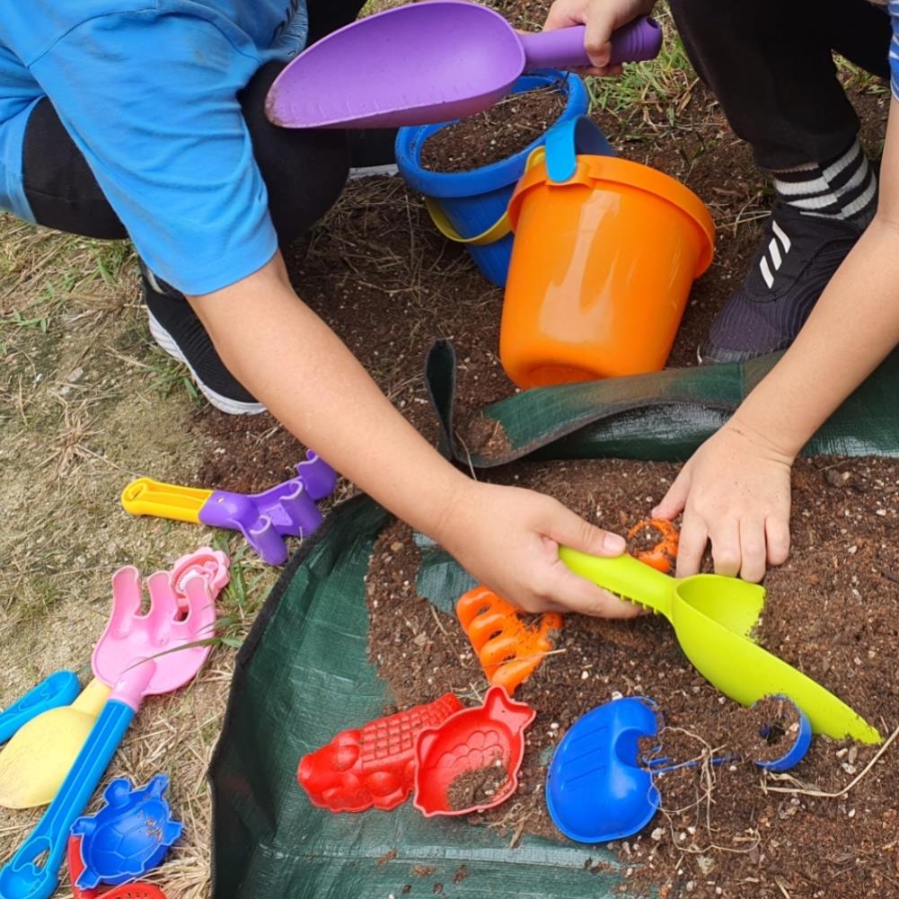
<question>the black sneaker at <780, 285> vs the blue plastic mold at <604, 774>, which is further away
Tell me briefly.</question>
<answer>The black sneaker, it's more distant.</answer>
<question>the lime green plastic scoop at <721, 638> vs the orange plastic bucket at <599, 270>, which is further away
Tell me briefly.</question>
<answer>The orange plastic bucket, it's more distant.</answer>
<question>the red crocodile sand mold at <370, 760> vs the blue plastic bucket at <483, 182>, which is further away
Tell me briefly.</question>
<answer>The blue plastic bucket, it's more distant.</answer>
<question>point <65, 177> vs point <495, 556>, which is further away
Tell me briefly.</question>
<answer>Point <65, 177>, it's more distant.</answer>
<question>Kindly provide the distance between the red crocodile sand mold at <370, 760> and the orange plastic bucket at <599, 270>. Report lengths in millimetres. Tell me briefly.</question>
<answer>Best guess: 392 millimeters.</answer>
<question>Work out how far point <323, 681> is from the camera's viewpoint. Report lengths in millimetres. Tell me briefly.</question>
<answer>The depth is 1017 millimeters.</answer>
<question>how far is the lime green plastic scoop at <721, 638> from the black sneaker at <780, 285> in real life
Report lengths in millimetres. Tell me briefly.</question>
<answer>approx 347 millimeters</answer>
